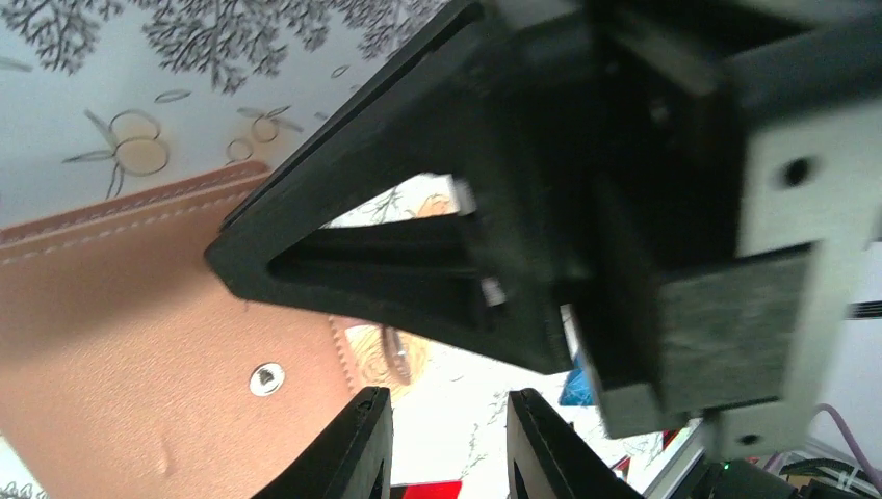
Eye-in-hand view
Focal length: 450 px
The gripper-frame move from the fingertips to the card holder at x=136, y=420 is eight centimetres left, two centimetres down and one centimetre forward.
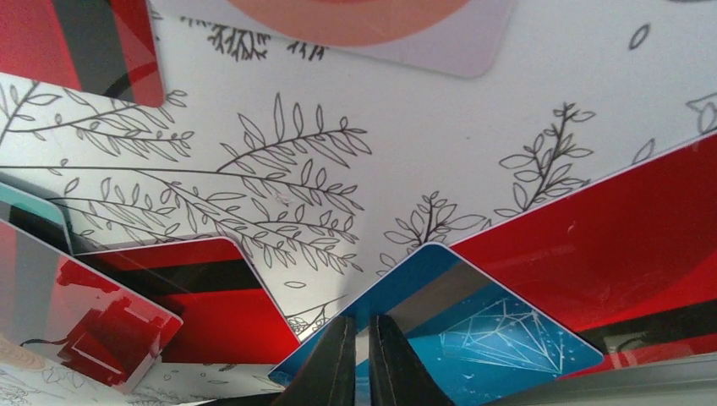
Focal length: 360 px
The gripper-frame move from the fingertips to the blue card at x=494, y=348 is three centimetres right, zero centimetres down and zero centimetres back.
